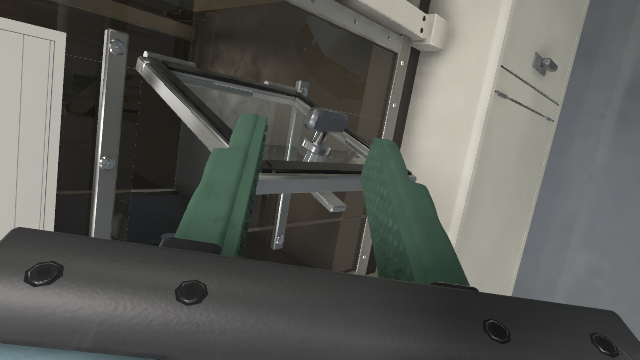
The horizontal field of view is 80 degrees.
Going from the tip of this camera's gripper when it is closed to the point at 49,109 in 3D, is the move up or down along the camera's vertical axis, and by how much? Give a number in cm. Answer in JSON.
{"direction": "up", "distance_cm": 3.6}

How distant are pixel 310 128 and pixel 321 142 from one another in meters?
0.018

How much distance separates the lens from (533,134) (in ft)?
2.851

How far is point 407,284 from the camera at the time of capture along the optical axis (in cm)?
6.9

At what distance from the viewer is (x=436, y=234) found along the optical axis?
105 millimetres

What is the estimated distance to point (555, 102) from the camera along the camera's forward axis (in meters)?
0.953

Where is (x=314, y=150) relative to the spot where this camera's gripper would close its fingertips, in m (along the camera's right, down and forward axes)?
(-0.002, -0.008, 0.120)

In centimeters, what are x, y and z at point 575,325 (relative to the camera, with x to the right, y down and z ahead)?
(4.7, 2.7, 7.0)

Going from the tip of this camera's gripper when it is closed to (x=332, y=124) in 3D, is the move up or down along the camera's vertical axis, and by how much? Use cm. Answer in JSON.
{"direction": "up", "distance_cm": 2.7}

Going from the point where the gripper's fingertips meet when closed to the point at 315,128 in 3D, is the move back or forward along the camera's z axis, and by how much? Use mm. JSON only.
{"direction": "forward", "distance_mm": 111}

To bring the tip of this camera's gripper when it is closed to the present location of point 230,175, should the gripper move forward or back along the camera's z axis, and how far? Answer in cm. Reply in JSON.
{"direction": "back", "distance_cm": 4.6}

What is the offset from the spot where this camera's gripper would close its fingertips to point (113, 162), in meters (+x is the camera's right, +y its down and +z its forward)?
(-0.159, -0.001, 0.145)

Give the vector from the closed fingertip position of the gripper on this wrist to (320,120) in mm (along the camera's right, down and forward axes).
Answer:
(2, -28, 110)

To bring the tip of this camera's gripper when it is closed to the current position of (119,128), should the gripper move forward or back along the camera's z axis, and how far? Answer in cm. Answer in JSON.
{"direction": "forward", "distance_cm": 14.3}

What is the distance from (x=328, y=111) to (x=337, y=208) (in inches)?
2.67

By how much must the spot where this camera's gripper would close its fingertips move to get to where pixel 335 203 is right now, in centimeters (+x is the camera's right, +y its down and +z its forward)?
(1.2, 2.9, 11.4)

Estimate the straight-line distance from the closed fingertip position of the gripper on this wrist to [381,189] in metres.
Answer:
0.038

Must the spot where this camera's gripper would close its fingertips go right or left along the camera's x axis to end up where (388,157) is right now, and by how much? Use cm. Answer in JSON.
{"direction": "right", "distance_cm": 2.6}

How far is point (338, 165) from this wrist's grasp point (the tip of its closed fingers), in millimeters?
104
